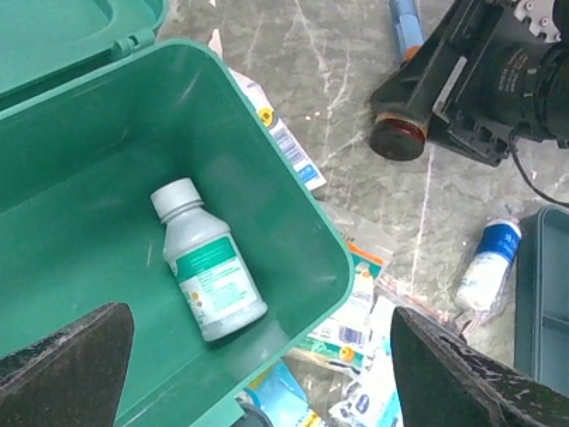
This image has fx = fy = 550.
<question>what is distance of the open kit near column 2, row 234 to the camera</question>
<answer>Its depth is about 327 mm.</answer>
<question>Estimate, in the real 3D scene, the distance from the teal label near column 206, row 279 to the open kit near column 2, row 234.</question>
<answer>I get 125 mm.</answer>
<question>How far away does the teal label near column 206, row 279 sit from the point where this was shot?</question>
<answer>Close to 330 mm.</answer>
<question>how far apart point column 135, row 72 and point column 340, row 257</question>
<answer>approx 138 mm</answer>
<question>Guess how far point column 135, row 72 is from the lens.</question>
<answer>Close to 275 mm.</answer>
